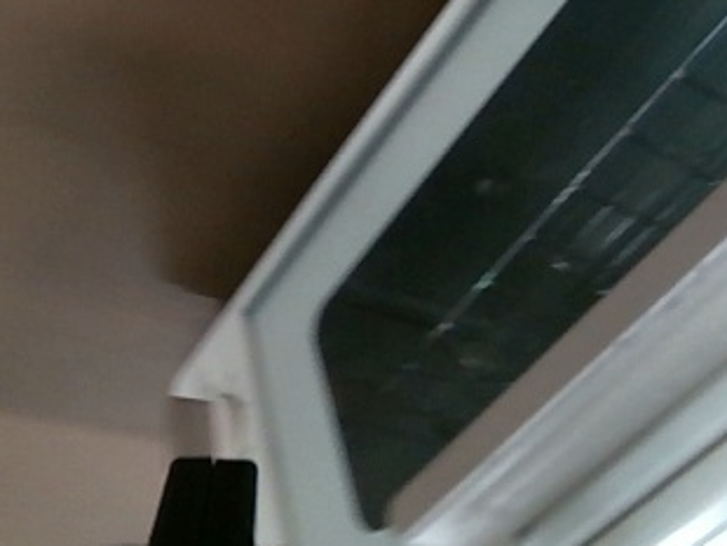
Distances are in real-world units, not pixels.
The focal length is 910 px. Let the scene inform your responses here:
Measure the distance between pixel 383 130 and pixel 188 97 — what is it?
0.242 feet

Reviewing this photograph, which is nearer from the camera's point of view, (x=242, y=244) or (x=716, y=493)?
(x=716, y=493)

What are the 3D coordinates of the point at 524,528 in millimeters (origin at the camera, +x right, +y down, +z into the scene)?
(35, 56, 211)

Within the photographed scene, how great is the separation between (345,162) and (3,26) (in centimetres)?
12.8

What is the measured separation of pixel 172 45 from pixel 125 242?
0.097m

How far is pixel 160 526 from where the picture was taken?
12.6 cm

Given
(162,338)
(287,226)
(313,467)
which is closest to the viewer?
(313,467)

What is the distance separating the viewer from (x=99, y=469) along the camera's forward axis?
0.483 m

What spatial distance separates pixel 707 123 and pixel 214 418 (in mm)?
205

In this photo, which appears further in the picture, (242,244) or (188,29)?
(242,244)

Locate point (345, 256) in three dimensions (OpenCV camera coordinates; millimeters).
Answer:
(-7, -6, 320)

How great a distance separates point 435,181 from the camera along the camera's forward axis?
0.996 ft

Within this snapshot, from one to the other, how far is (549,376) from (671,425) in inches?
1.06

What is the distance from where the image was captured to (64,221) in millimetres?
355

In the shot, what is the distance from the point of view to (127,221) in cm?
36.3

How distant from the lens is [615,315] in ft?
0.573

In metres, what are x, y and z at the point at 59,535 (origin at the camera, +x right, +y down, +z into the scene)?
(-0.174, 0.150, 0.519)

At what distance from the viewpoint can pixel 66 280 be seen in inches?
14.90

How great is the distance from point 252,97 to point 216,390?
0.383 feet

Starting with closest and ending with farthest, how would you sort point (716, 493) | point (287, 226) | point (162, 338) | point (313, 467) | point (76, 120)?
point (716, 493) < point (313, 467) < point (76, 120) < point (287, 226) < point (162, 338)

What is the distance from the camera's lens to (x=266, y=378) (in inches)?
13.28

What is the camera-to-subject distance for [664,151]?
307mm
